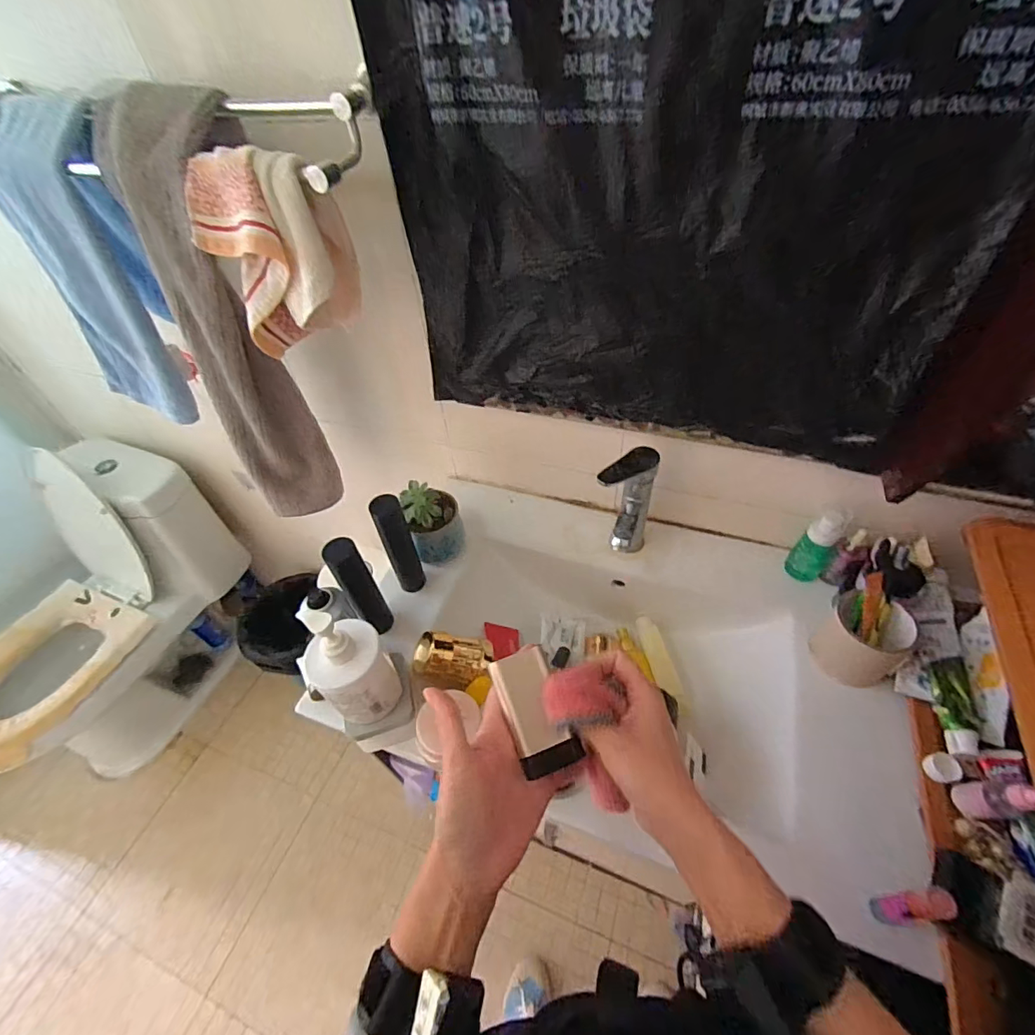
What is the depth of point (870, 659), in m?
0.556
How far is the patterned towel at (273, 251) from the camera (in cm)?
53.5
